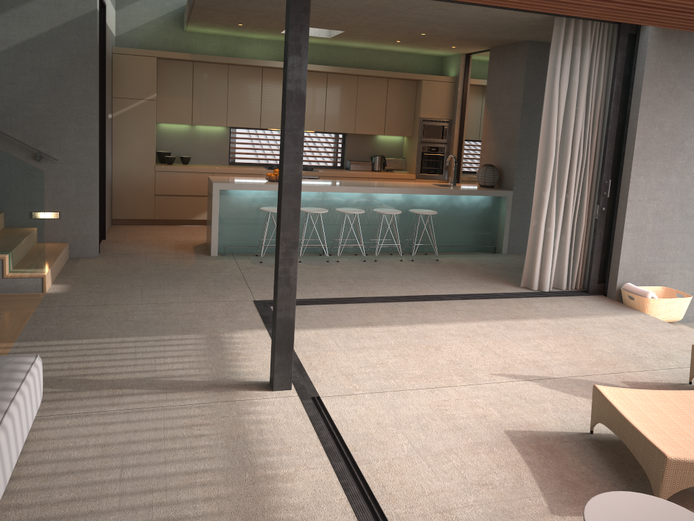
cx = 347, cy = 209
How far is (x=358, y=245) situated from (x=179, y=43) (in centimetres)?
434

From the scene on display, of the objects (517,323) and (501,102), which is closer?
(517,323)

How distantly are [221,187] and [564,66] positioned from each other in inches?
162

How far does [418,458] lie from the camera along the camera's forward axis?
317 centimetres

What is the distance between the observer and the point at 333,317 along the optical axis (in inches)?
211

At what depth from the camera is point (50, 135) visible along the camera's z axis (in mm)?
6579

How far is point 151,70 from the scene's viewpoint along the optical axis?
28.5 feet

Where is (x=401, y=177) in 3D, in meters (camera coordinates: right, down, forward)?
(0.92, -0.55, 10.07)

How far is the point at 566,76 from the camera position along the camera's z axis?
6.34m

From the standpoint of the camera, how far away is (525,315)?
227 inches

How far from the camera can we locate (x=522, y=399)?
3946mm

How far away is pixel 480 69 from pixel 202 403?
8806 mm

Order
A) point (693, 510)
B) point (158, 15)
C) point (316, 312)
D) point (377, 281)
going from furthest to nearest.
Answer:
point (158, 15) → point (377, 281) → point (316, 312) → point (693, 510)

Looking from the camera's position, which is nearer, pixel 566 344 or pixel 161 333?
pixel 161 333

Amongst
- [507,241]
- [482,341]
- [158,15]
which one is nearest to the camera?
[482,341]

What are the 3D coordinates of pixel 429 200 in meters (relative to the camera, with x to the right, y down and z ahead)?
(1.13, -0.13, 8.22)

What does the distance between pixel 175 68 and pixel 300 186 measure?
20.1 feet

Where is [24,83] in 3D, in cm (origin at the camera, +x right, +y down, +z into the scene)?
(-346, -136, 643)

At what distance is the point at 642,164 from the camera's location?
631 centimetres

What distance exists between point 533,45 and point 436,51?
203 centimetres

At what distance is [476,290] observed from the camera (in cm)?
647

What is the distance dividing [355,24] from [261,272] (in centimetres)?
339

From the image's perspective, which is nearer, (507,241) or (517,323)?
(517,323)
